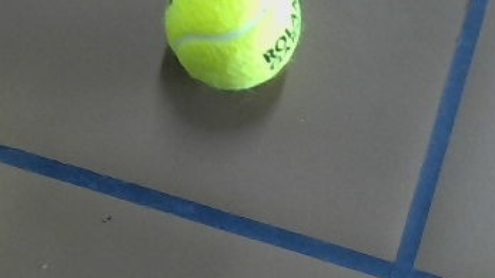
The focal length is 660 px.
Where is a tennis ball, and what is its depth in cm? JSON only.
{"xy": [231, 20], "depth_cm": 29.9}
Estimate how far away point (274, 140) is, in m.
0.359
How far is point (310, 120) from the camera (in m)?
0.359
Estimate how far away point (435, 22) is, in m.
0.362
